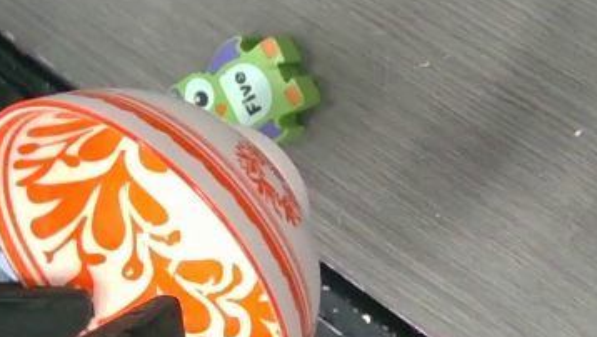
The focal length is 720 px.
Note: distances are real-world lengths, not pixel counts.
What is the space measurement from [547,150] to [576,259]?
53 millimetres

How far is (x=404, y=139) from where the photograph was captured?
13.79 inches

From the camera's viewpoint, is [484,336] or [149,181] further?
[484,336]

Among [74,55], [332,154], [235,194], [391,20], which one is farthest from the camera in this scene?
[74,55]

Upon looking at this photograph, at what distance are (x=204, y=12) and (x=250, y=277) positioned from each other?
0.187 m

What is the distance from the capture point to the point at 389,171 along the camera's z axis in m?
0.356

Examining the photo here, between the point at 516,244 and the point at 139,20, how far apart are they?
0.232m

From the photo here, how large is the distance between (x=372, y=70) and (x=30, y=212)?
0.174 m

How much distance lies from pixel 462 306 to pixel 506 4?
0.478ft

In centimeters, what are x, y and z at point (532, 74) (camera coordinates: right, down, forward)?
(10.6, -4.3, 31.7)

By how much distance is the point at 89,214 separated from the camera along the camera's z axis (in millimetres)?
253

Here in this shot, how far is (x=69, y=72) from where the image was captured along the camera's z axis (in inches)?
17.23

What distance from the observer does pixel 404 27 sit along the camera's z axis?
0.342 meters

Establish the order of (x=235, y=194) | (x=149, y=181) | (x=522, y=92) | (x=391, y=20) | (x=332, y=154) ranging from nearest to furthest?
(x=235, y=194) → (x=149, y=181) → (x=522, y=92) → (x=391, y=20) → (x=332, y=154)

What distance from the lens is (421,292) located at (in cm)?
35.8

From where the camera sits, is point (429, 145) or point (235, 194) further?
point (429, 145)

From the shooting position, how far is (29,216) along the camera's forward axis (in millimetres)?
242

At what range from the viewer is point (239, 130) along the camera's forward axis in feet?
0.680

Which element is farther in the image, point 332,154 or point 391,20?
point 332,154

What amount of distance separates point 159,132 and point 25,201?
0.245ft

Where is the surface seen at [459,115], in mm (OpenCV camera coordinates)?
(76, -25, 336)

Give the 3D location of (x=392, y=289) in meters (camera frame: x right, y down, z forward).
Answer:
(0.049, 0.062, 0.365)

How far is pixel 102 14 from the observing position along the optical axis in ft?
1.378
